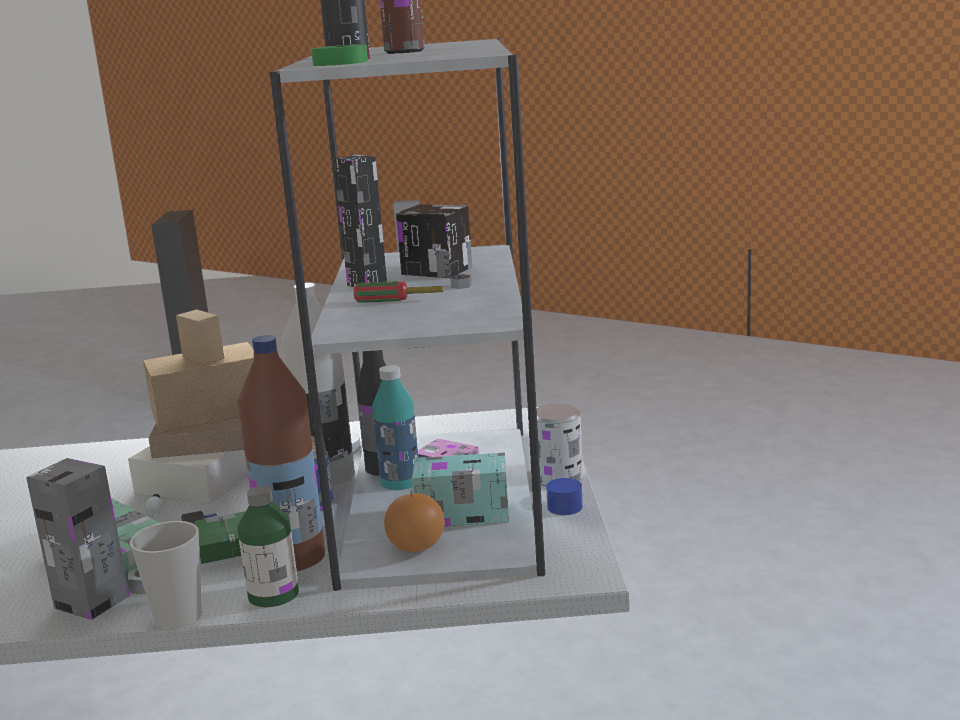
<question>Need depth of the box at pixel <360, 219> from the camera. Report lengths in centimeters. Format: JSON</question>
<answer>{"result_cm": 150}</answer>
<question>Need depth of the screwdriver at pixel <388, 291> from the camera. Report lengths in centimeters. Format: JSON</question>
<answer>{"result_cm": 145}</answer>
<question>Need depth of the spot at <266, 572> from the camera. Report lengths in centimeters. Format: JSON</question>
<answer>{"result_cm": 136}</answer>
<question>Need depth of the spot at <115, 552> from the camera. Report lengths in centimeters. Format: JSON</question>
<answer>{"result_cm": 140}</answer>
<question>Need depth of the spot at <325, 478> from the camera. Report lengths in centimeters. Format: JSON</question>
<answer>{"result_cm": 136}</answer>
<question>Need depth of the spot at <627, 259> from the camera. Report lengths in centimeters. Format: JSON</question>
<answer>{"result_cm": 462}</answer>
<question>How far does the spot at <135, 574> lie from the point of view of this shot? Report lengths in centimeters. Format: JSON</question>
<answer>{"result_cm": 145}</answer>
<question>What's the range from the camera to the spot at <286, 307>? Report lengths in centimeters. Format: JSON</question>
<answer>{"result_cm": 530}</answer>
